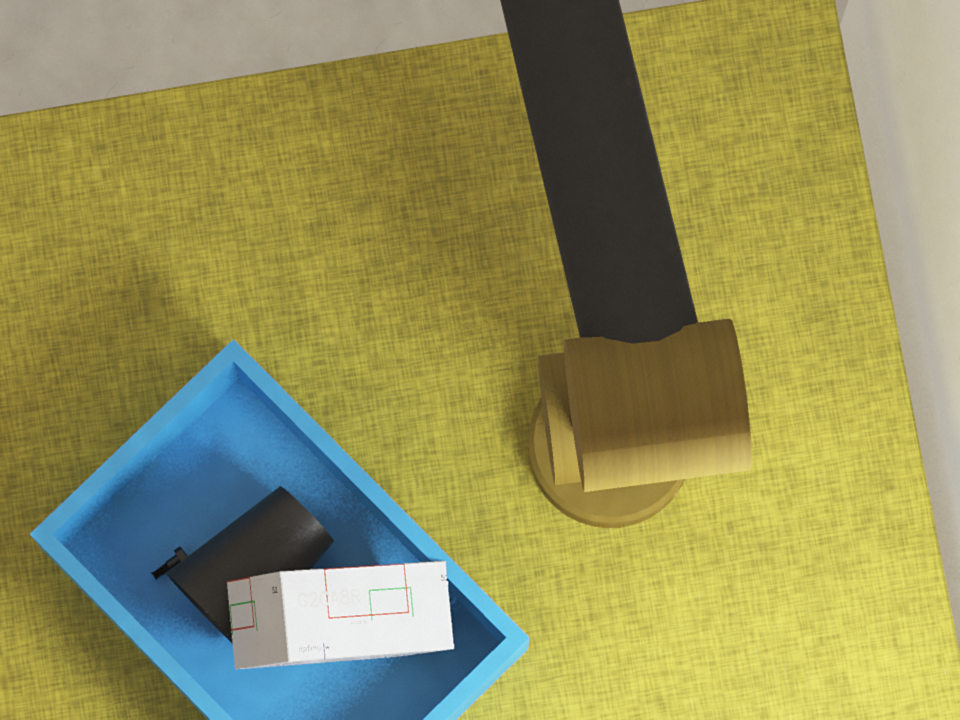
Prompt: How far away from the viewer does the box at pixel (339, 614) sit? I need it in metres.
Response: 2.91

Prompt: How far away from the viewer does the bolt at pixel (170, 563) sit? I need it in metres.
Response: 3.03

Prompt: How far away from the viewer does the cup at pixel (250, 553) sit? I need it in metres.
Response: 2.97

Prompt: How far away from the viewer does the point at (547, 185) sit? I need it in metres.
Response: 2.50

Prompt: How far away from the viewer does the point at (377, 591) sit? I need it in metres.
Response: 2.93

